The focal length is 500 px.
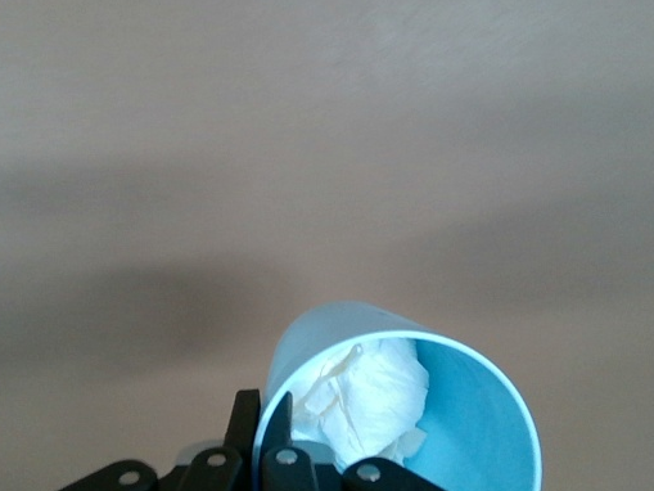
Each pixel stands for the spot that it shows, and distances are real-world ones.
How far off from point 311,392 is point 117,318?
0.191 m

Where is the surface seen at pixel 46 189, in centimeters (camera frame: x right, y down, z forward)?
(-17.0, -3.4, 29.0)

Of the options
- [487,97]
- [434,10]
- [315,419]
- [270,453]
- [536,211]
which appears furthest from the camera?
[536,211]

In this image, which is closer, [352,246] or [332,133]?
[332,133]

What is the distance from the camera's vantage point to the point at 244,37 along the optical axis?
286mm

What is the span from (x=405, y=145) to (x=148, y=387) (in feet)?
0.778

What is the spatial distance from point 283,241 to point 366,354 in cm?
15.3

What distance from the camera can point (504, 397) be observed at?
0.153 metres

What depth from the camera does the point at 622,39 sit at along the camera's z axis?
0.325 meters

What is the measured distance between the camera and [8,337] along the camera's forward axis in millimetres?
310

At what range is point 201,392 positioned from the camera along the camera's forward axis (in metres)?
0.345

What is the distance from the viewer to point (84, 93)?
0.279 metres

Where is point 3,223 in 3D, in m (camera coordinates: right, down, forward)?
(-0.198, -0.014, 0.291)

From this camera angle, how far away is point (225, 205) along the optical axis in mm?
311

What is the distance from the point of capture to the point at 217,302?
0.329 m

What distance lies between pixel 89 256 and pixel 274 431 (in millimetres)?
224

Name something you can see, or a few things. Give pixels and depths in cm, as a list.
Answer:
- blue cup (479,437): 16.6 cm

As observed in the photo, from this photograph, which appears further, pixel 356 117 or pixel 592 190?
pixel 592 190
